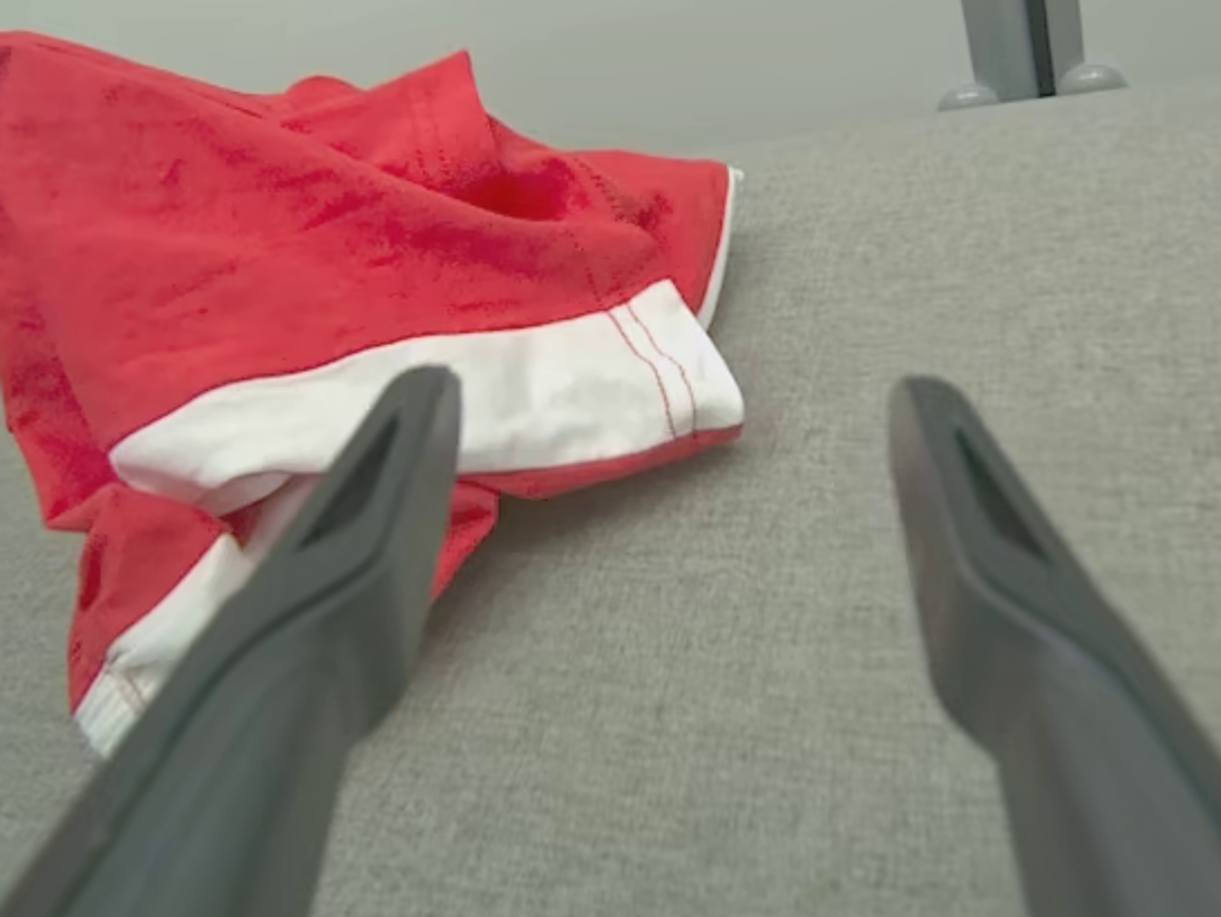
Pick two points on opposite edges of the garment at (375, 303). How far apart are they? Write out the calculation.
Physical span ≈ 17.7 cm
Endpoints: (6, 399), (729, 213)
Apparent span = √((729 − 6)² + (399 − 213)²) = 747 px
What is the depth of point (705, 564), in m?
0.22
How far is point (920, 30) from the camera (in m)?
0.65
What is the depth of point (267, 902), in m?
0.06
